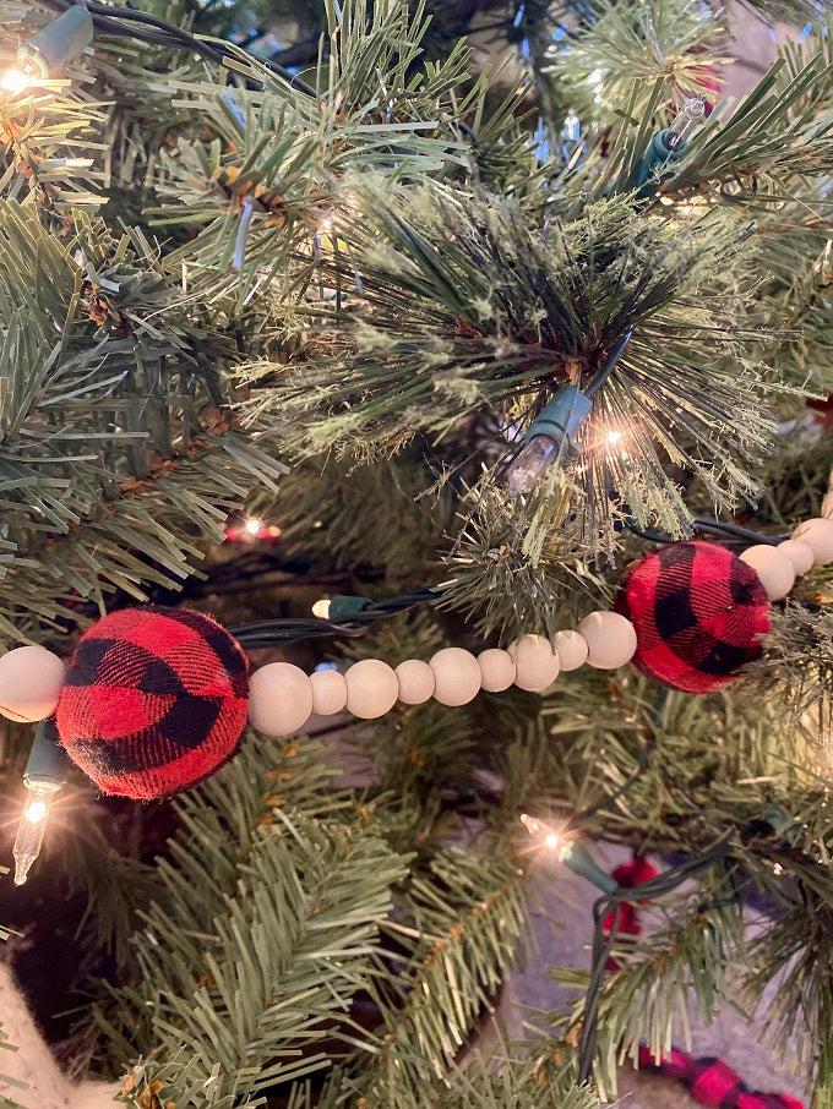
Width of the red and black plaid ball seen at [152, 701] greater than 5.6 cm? No.
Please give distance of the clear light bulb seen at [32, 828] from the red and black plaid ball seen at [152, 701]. 3.7 cm.
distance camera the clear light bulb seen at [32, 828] 19.5 cm.
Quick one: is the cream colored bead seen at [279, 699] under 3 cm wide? Yes.
